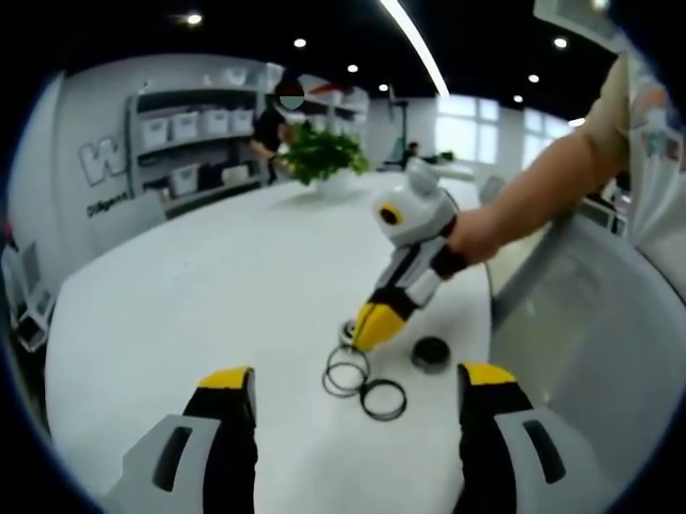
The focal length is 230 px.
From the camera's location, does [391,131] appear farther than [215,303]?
Yes

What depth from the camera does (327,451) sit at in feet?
0.473

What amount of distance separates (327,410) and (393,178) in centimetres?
152.2

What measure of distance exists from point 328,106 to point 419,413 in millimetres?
3712

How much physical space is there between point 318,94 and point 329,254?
3495 millimetres

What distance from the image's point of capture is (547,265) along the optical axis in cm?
23.2

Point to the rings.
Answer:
(349, 377)

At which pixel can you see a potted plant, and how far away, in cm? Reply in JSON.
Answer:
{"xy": [315, 154], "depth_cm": 77.9}

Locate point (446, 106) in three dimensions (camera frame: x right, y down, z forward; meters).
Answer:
(1.938, -3.234, 3.583)

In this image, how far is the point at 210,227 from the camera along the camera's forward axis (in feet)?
2.140

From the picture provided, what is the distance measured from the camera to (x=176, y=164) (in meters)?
1.787

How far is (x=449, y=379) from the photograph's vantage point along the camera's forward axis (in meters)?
0.205

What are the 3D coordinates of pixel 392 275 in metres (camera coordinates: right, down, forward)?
(0.044, 0.013, 0.245)

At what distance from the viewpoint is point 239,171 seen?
2.161m

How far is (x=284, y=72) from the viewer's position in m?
2.398

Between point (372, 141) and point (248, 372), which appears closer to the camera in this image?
point (248, 372)

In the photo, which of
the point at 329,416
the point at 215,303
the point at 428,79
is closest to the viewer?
the point at 329,416

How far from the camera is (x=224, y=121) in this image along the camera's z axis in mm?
1622

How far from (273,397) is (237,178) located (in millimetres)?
2531
